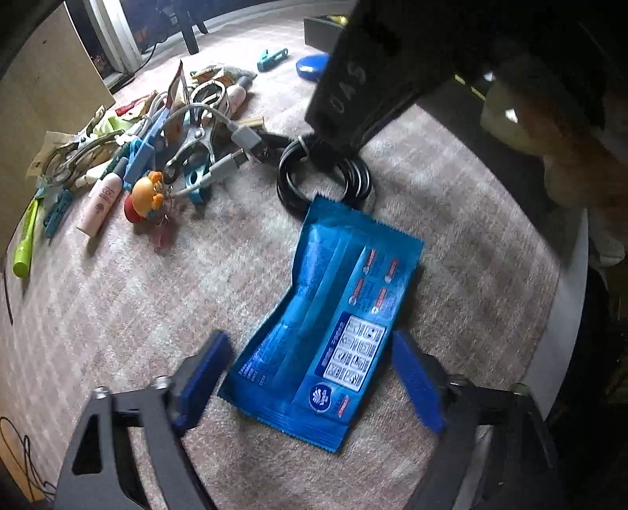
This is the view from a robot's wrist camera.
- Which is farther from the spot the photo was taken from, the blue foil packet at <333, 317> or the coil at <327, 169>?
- The coil
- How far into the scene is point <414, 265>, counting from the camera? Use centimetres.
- 11.3cm
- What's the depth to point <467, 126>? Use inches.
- 5.8in
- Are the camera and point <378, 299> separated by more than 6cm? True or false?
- True
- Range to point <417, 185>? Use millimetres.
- 142mm
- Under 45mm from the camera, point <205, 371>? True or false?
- False
